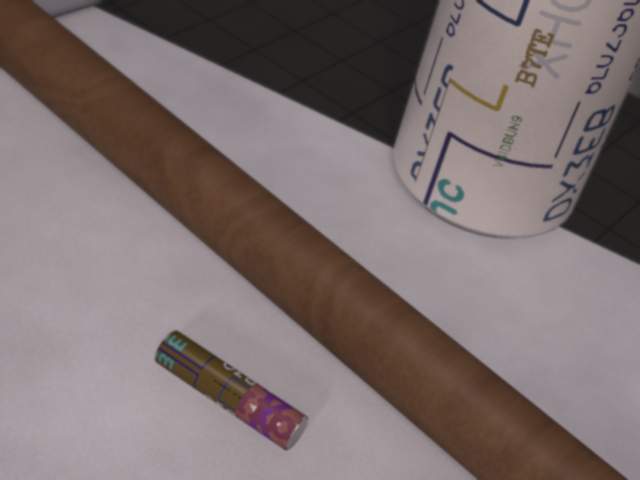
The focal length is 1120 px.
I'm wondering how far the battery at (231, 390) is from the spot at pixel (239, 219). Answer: 5.4 centimetres.
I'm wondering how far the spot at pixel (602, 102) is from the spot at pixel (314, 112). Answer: 11.1 centimetres.
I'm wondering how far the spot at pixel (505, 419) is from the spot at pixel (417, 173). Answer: 11.3 centimetres.
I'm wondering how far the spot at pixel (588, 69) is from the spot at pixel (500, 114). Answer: 2.9 centimetres.
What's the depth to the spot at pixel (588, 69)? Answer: 32.9 centimetres.
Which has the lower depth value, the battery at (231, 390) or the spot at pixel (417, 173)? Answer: The battery at (231, 390).
